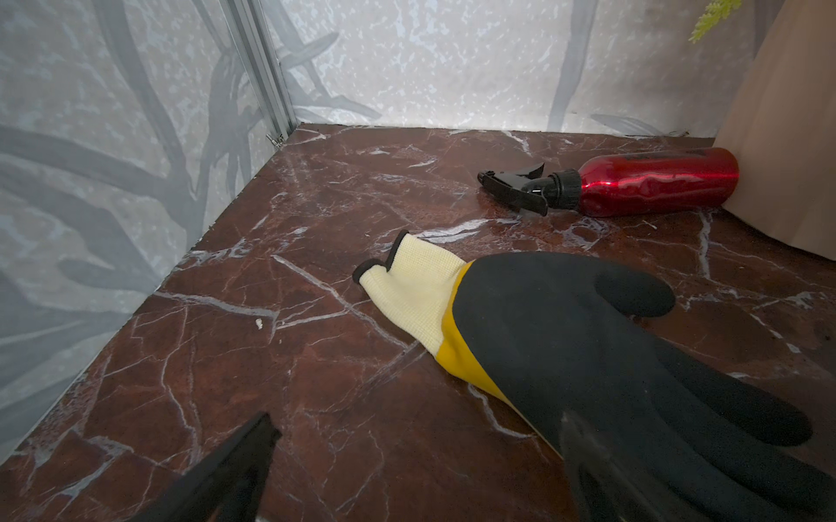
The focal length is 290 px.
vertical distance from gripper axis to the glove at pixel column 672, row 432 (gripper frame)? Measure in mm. down by 34 mm
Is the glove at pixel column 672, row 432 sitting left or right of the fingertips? right
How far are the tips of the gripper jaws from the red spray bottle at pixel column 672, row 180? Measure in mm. 270 mm
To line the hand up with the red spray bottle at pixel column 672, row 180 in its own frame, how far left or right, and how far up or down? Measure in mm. right by 204 mm, up by 36 mm
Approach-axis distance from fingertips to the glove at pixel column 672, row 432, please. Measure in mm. 21 mm
